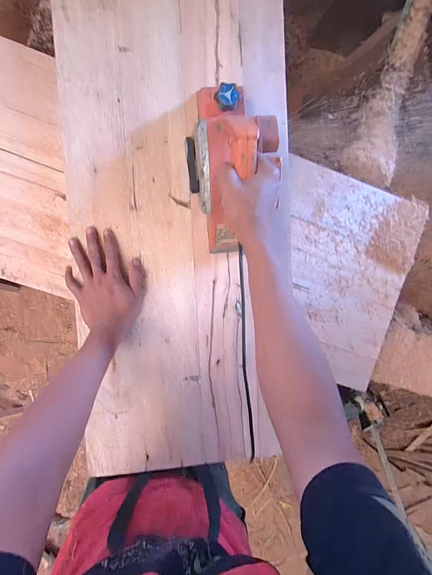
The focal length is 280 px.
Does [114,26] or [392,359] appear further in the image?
[392,359]

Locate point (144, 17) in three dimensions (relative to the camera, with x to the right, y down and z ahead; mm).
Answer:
(-126, -475, 451)

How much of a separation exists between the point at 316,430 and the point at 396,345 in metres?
0.427

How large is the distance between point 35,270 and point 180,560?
1.518ft

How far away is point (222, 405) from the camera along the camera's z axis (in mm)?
548

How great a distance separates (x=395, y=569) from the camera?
0.230m

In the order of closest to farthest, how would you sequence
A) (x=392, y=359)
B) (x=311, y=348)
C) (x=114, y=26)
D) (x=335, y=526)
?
1. (x=335, y=526)
2. (x=311, y=348)
3. (x=114, y=26)
4. (x=392, y=359)

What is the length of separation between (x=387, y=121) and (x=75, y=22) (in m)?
0.620

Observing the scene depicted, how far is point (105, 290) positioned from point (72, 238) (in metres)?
0.109

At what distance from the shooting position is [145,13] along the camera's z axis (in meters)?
0.451

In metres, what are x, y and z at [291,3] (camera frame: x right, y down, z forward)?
(0.289, -1.099, 1.026)

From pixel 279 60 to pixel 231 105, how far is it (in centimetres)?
18.2

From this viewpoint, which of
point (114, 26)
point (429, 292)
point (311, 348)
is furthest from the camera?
point (429, 292)

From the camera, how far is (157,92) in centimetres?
46.5

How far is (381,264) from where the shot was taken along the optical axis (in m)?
0.597

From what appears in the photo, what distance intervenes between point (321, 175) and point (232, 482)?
1.662 m

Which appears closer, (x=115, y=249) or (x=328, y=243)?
(x=115, y=249)

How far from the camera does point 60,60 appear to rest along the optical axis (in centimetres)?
43.8

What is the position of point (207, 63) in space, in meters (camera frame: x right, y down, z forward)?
(-0.017, -0.403, 0.474)

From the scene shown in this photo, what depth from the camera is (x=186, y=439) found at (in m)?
0.545

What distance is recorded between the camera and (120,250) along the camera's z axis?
1.574ft

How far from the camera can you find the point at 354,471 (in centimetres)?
27.3
